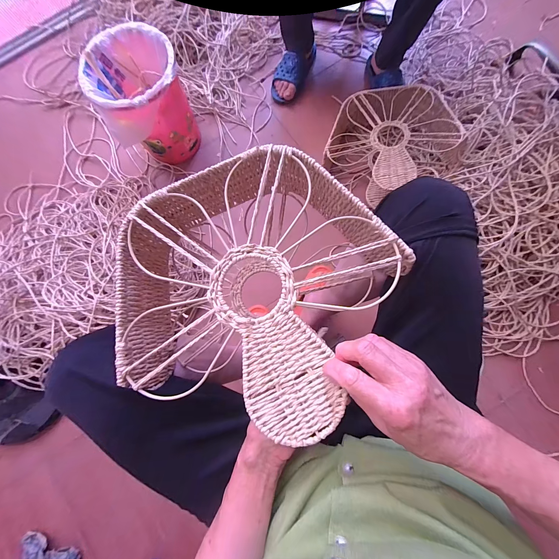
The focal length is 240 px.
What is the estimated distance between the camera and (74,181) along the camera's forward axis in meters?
0.824

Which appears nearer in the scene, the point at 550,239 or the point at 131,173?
the point at 550,239

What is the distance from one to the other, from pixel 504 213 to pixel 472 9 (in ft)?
2.627

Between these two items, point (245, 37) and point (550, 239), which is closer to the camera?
point (550, 239)

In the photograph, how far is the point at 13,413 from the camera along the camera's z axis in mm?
723

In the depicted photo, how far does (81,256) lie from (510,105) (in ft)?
4.012

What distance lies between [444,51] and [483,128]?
40.6 centimetres

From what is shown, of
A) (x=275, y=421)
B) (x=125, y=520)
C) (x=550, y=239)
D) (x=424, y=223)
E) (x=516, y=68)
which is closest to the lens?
(x=275, y=421)

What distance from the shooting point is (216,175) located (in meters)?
0.325

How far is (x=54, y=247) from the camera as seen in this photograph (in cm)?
70.4

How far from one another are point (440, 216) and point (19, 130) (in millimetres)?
1361

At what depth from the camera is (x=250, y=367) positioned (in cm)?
27.3

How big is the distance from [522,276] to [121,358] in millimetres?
917

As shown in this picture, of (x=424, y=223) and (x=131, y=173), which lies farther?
(x=131, y=173)

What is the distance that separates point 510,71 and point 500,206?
56.8 cm

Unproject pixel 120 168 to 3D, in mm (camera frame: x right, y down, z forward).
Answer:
(-548, -380, 831)

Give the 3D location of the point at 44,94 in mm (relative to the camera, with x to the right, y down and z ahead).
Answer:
(-852, -671, 876)

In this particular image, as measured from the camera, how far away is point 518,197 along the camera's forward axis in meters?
0.632

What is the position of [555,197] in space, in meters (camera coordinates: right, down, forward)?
(0.694, -0.205, 0.606)

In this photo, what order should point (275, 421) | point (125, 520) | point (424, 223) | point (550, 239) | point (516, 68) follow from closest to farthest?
point (275, 421), point (424, 223), point (550, 239), point (125, 520), point (516, 68)

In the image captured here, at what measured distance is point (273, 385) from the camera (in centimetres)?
26.8

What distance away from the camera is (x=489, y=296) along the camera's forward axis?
0.678 metres

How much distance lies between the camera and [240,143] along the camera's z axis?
2.745 feet
